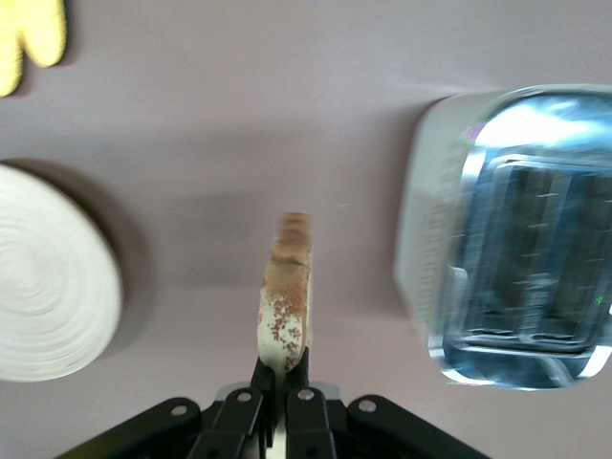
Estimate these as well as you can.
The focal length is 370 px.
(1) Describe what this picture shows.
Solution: A black gripper holds a browned, toast-like slice upright over a plain pale surface, with a white and chrome toaster to the right, a round white object to the left and part of something yellow in the top left corner.
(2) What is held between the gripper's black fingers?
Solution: A browned slice that looks like toast
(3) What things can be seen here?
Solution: A toaster, a toast-like slice, a round white object with rings, part of a yellow object and a black gripper.
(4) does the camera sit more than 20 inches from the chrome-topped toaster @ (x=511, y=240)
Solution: no
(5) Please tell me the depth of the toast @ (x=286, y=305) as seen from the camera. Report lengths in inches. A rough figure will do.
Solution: roughly 5 inches
